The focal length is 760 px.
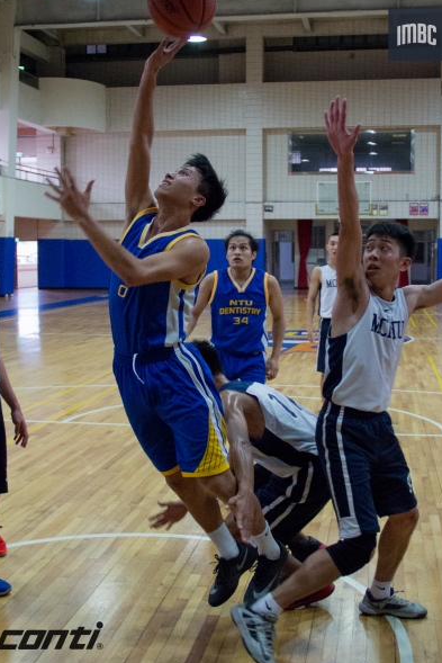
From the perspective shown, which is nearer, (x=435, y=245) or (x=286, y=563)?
(x=286, y=563)

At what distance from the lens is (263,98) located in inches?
940

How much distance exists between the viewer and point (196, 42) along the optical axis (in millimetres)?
24059

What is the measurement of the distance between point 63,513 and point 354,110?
2114cm

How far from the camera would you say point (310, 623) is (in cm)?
316

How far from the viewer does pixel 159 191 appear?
320 centimetres

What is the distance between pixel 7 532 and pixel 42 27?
64.0 ft

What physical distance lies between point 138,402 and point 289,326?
1191 cm

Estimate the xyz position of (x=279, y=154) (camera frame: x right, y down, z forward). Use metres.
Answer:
(1.87, -5.64, 24.25)

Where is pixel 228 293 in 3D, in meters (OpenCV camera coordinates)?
(0.06, -0.28, 5.63)

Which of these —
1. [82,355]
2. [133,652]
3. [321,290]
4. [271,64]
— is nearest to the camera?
[133,652]

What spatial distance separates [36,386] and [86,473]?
3609mm

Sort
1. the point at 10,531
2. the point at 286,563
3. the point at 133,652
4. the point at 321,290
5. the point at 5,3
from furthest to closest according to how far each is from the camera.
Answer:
the point at 5,3 > the point at 321,290 > the point at 10,531 > the point at 286,563 > the point at 133,652

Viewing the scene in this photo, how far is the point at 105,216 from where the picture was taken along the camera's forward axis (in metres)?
25.2

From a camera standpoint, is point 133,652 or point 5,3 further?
point 5,3

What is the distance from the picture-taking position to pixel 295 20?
22764 mm

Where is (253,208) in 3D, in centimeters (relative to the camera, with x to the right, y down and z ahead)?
(104, -392, 2427)

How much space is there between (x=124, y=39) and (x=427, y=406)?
20.0 m

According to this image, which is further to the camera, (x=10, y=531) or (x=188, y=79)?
(x=188, y=79)

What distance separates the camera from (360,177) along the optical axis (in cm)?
2399

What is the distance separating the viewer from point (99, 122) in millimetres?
24379

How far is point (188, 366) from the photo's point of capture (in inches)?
122

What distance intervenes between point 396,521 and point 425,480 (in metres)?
2.30
